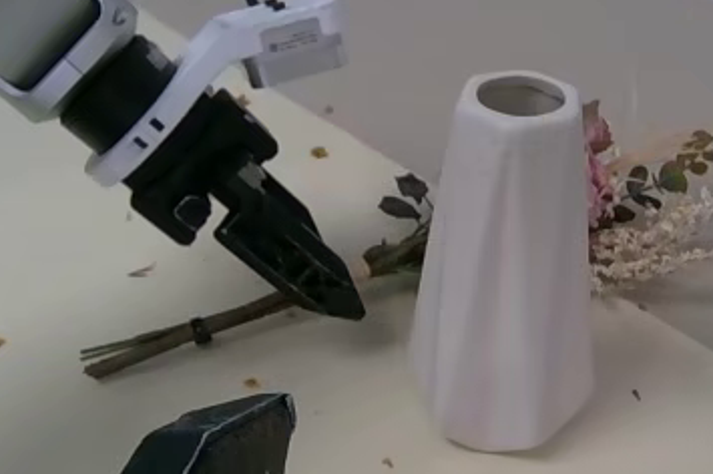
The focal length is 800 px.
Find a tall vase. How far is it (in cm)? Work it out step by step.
Location: (503, 356)
Endpoints: (502, 73), (502, 450)
Apparent span = 450 - 73 = 377 px
Physical span ≈ 15.0 cm
Distance from the camera = focal length * physical span / apparent span = 800 * 15.0 / 377 = 31.8 cm
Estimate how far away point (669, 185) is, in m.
0.467
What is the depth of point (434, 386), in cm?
33.3
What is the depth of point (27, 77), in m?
0.285
